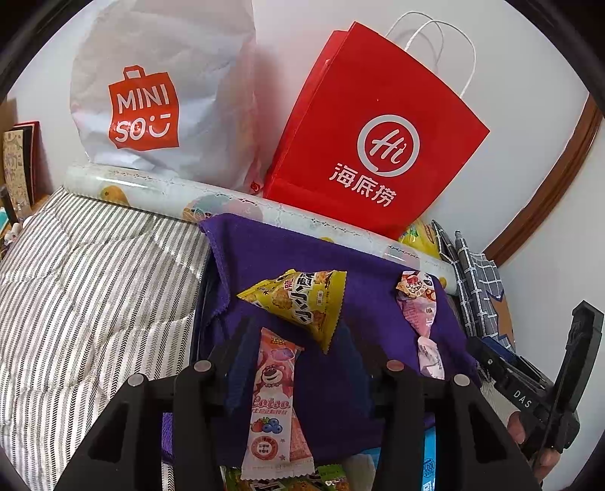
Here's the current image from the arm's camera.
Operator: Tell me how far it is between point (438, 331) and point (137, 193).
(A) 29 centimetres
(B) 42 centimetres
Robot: B
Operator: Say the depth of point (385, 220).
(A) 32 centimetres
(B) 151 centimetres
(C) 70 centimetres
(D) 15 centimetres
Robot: A
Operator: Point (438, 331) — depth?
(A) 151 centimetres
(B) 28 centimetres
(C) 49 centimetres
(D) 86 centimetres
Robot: B
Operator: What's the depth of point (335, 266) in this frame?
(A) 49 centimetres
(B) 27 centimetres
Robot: B
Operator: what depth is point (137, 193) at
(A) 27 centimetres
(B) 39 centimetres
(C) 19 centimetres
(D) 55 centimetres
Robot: C
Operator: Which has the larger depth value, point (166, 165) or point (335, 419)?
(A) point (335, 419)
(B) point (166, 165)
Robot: B
